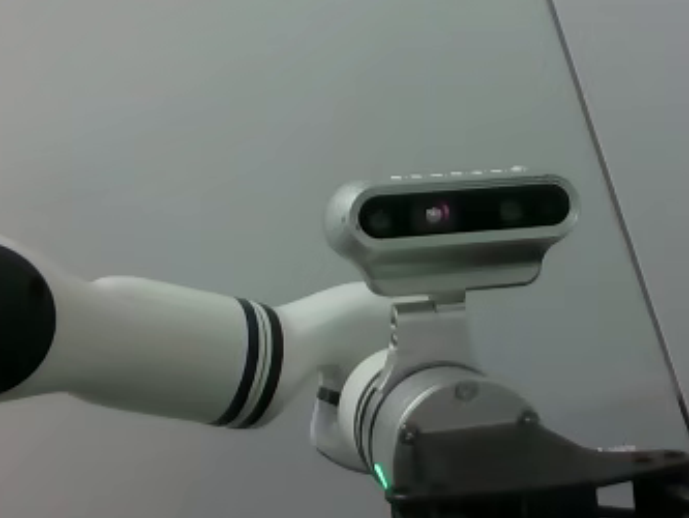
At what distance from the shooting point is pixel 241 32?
28.65 inches

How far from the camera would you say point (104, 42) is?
2.386 ft

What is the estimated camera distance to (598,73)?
72.7 cm

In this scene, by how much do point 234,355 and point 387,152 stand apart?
23.6 centimetres

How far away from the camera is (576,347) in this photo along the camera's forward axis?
71.3cm

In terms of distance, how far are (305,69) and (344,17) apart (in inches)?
1.51

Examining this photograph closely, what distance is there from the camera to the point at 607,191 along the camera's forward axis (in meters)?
0.722

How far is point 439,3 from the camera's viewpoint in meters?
0.728

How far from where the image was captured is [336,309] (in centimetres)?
56.1

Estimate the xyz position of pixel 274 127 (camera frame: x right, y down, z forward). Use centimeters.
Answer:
(-4.1, -7.6, 72.7)

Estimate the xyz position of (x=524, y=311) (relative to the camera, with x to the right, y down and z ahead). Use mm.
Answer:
(103, 30, 716)

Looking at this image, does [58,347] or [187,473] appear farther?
[187,473]

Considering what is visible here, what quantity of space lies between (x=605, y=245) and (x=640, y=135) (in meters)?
0.069

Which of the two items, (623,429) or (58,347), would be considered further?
(623,429)

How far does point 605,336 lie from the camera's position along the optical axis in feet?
2.339

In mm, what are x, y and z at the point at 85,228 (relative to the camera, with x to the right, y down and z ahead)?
(-147, -17, 726)

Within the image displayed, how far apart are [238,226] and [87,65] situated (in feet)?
0.417

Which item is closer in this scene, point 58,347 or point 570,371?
point 58,347

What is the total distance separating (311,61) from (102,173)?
136 millimetres

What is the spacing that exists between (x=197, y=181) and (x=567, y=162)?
8.48 inches

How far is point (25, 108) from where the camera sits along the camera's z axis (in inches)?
28.62
